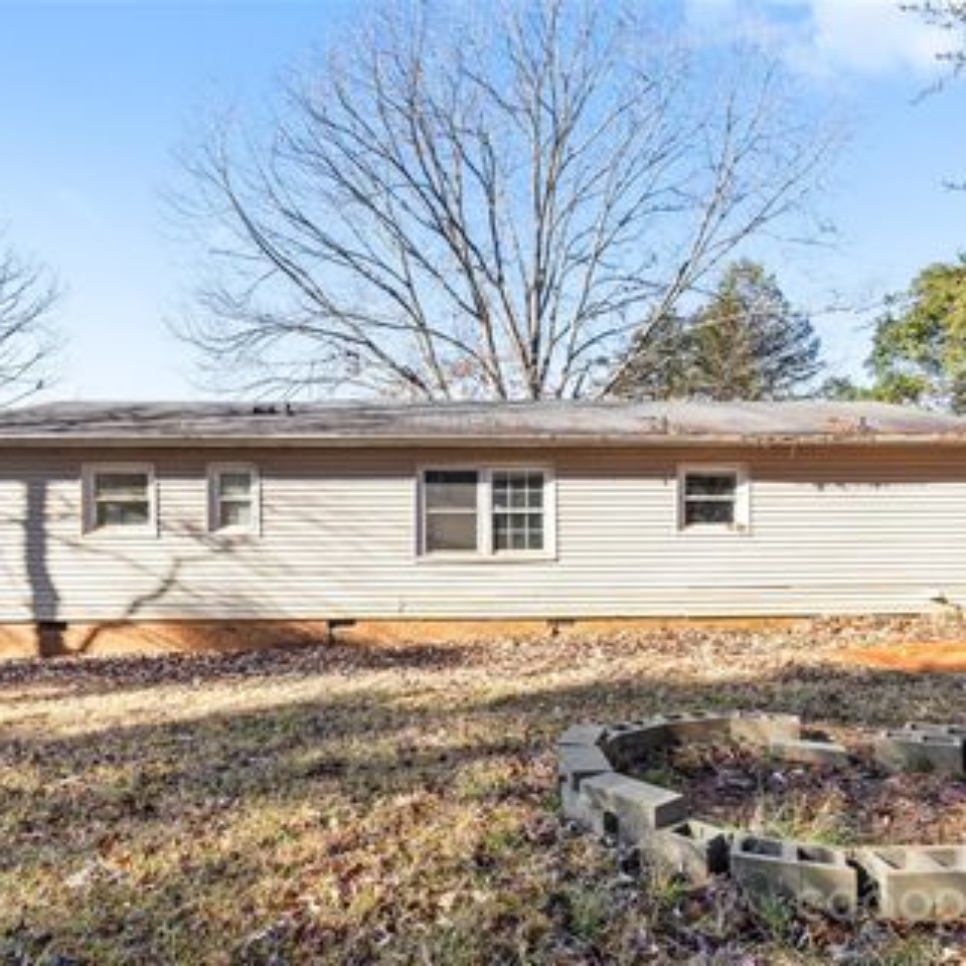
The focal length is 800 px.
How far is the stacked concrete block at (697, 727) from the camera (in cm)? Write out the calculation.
Endpoints: (671, 728), (730, 725)
Actual span ≈ 36.0 cm
Apparent span = √((730 - 671)² + (728 - 725)²) = 59 px
Depth = focal length × actual span / apparent span = 800 × 36.0 / 59 = 488.1 cm
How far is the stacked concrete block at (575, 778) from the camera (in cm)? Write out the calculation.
Endpoints: (583, 744), (584, 827)
Actual span ≈ 39.1 cm
Apparent span = √((584 - 583)² + (827 - 744)²) = 83 px
Depth = focal length × actual span / apparent span = 800 × 39.1 / 83 = 376.9 cm
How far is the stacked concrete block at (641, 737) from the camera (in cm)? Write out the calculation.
Endpoints: (602, 745), (670, 733)
Actual span ≈ 39.3 cm
Apparent span = √((670 - 602)² + (745 - 733)²) = 69 px
Depth = focal length × actual span / apparent span = 800 × 39.3 / 69 = 455.7 cm
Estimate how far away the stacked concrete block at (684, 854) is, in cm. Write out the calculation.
Endpoints: (645, 839), (729, 868)
Actual span ≈ 33.0 cm
Apparent span = √((729 - 645)² + (868 - 839)²) = 89 px
Depth = focal length × actual span / apparent span = 800 × 33.0 / 89 = 296.6 cm
